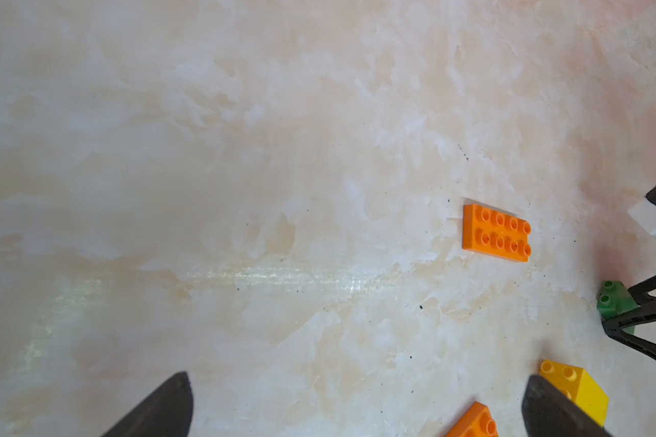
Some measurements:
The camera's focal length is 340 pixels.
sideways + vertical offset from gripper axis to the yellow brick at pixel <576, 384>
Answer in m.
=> Right: 0.159 meters; down: 0.138 meters
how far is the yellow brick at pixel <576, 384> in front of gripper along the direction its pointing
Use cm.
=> 10.1 centimeters
